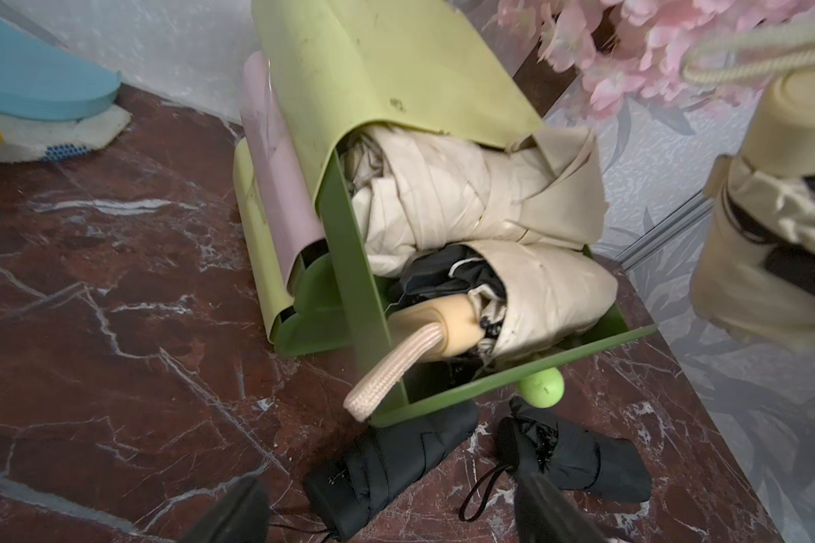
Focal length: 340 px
[request] What is the forward (approach-axis) distance from the jaw tips to the cream umbrella @ [748, 283]? I need it in m.
[reply] about 0.082m
[request] I need to center on the cream umbrella @ [748, 283]. Shift left or right?
[reply] right
[request] on the wrist cam picture how far up or down is the cream umbrella @ [748, 283] from where the fingers aim
I need it in m.
[reply] up 0.024m
